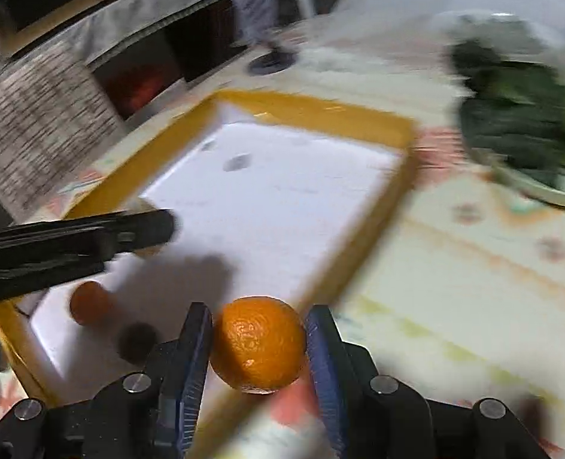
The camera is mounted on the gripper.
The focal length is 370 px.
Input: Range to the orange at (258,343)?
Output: From the viewpoint of this photo, the orange at (258,343) is 11.1 cm away.
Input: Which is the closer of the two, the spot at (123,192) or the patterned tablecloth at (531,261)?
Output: The nearer to the camera, of the spot at (123,192) and the patterned tablecloth at (531,261), is the patterned tablecloth at (531,261).
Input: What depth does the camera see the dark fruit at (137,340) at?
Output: From where the picture was taken, the dark fruit at (137,340) is about 20.9 cm away.
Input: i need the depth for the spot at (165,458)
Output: From the lens, the spot at (165,458) is about 6.5 cm away.
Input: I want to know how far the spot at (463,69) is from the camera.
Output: The distance between the lens and the spot at (463,69) is 27.0 cm.
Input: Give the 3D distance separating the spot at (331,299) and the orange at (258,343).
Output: In the real scene, the spot at (331,299) and the orange at (258,343) are separated by 11.1 cm, point to point.
